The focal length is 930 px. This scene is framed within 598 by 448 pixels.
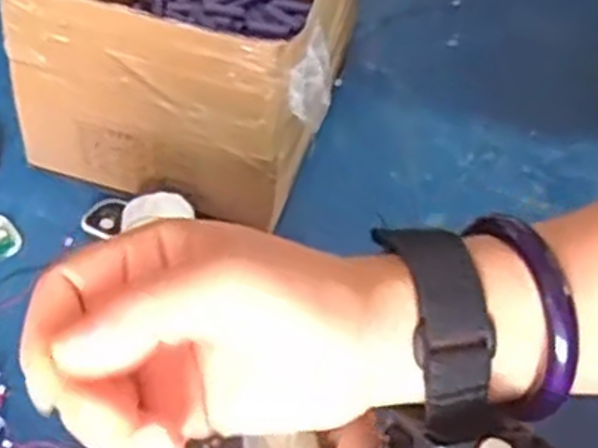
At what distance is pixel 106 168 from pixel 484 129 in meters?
0.427

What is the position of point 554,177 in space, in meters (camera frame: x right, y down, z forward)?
(0.268, -0.051, 1.025)

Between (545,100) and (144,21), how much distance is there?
21.60 inches

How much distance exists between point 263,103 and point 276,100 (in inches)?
0.51

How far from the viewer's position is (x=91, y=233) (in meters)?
0.906

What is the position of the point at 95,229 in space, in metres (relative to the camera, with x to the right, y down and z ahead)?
(-0.203, 0.005, 0.910)

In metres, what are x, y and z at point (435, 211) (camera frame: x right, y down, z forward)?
(0.134, -0.014, 0.951)

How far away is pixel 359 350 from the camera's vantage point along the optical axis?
0.959 ft

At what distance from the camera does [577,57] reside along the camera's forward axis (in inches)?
45.72

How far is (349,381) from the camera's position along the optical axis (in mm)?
301

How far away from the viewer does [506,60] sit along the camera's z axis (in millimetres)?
1150

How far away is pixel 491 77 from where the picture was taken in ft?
3.707

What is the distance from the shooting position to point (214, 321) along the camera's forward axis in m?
0.273

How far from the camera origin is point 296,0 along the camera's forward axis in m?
1.109

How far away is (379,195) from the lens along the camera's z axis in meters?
0.949
